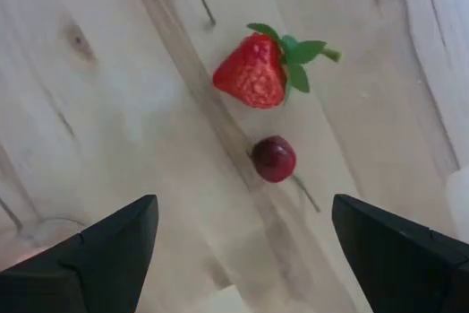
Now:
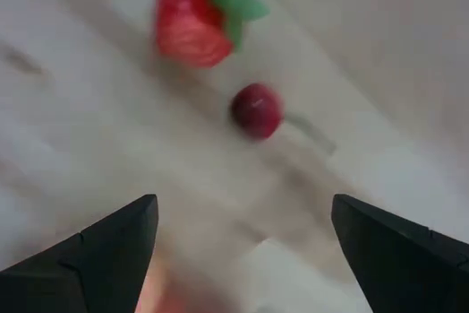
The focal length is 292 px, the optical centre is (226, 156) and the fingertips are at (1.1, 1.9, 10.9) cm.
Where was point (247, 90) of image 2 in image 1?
[273, 139]
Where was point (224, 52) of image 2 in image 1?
[275, 102]
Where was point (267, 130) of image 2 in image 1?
[282, 176]
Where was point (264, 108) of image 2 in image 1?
[285, 157]
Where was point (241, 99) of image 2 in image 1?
[268, 142]
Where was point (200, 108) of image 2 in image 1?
[222, 141]
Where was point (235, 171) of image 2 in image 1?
[228, 209]
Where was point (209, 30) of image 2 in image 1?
[277, 80]
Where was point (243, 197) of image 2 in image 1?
[226, 236]
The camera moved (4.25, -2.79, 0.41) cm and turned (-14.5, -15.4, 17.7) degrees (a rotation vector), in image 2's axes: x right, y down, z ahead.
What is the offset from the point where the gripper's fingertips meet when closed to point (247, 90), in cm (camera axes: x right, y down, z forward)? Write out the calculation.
In image 1: (273, 139)
Lens distortion: small
Corrected for the turn = (273, 139) rotated by (14.5, 15.4, -17.7) degrees = (343, 29)
Disparity in x = 343 - 247 = 96 px
Pixels from centre = 343 - 226 = 117 px
Depth = (focal length × move right - pixels from centre × move ahead) / disparity = (292 × 4.25 - 117 × 0.41) / 96 = (1241 - 47.97) / 96 = 1193.03 / 96 = 12.4 cm
Right of the camera = (x - centre x) × depth / focal length = (247 - 226) × 12.4 / 292 = 0.9 cm
Down from the camera = (y - centre y) × depth / focal length = (90 - 156) × 12.4 / 292 = -2.8 cm
Offset = (right, down, depth) - fingertips = (0.9, -2.8, 12.4) - (1.1, 1.9, 10.9) = (-0.2, -4.7, 1.5) cm
If I closed now, would that point be between the fingertips? no
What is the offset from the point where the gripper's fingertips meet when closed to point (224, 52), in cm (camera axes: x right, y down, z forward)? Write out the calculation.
In image 1: (275, 102)
Lens distortion: small
Corrected for the turn = (275, 102) rotated by (14.5, 15.4, -17.7) degrees = (334, -16)
Disparity in x = 334 - 224 = 110 px
Pixels from centre = 334 - 226 = 108 px
Depth = (focal length × move right - pixels from centre × move ahead) / disparity = (292 × 4.25 - 108 × 0.41) / 110 = (1241 - 44.28) / 110 = 1196.72 / 110 = 10.9 cm
Right of the camera = (x - centre x) × depth / focal length = (224 - 226) × 10.9 / 292 = -0.1 cm
Down from the camera = (y - centre y) × depth / focal length = (52 - 156) × 10.9 / 292 = -3.9 cm
Offset = (right, down, depth) - fingertips = (-0.1, -3.9, 10.9) - (1.1, 1.9, 10.9) = (-1.2, -5.8, 0.0) cm
If I closed now, would that point be between the fingertips? no
